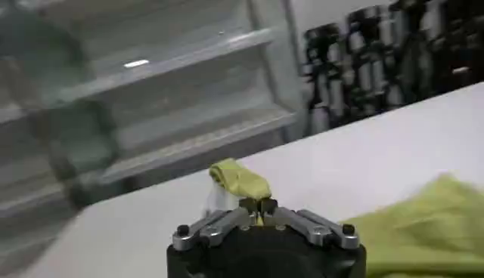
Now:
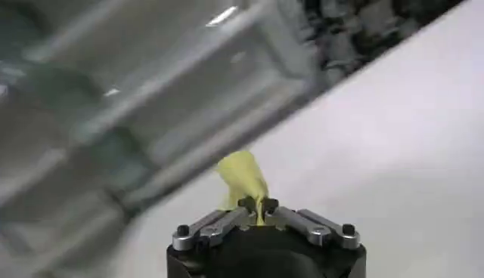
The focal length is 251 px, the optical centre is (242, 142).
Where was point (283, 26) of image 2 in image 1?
[287, 56]
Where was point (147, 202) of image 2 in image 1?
[101, 188]
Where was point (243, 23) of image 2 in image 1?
[250, 41]
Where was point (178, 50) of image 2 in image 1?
[180, 45]
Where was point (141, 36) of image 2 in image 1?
[146, 20]
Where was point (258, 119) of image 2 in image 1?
[238, 137]
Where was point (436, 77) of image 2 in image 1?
[413, 154]
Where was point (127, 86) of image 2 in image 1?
[117, 64]
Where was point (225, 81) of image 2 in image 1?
[217, 89]
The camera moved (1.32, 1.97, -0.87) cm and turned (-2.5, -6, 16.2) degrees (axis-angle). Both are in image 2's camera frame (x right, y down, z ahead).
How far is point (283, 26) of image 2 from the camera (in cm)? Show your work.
Match in image 1: (287, 56)
Lens distortion: small
Corrected for the turn = (287, 56) rotated by (2.5, 6, -16.2) degrees = (287, 29)
Parallax in x = 287 − 283 = 4 px, too small to triangulate
Estimated depth ≈ 128.9 cm
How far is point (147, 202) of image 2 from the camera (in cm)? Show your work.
Match in image 1: (101, 188)
Lens distortion: small
Corrected for the turn = (101, 188) rotated by (2.5, 6, -16.2) degrees = (150, 207)
Parallax in y = 207 − 202 = 5 px, too small to triangulate
Estimated depth ≈ 109.9 cm
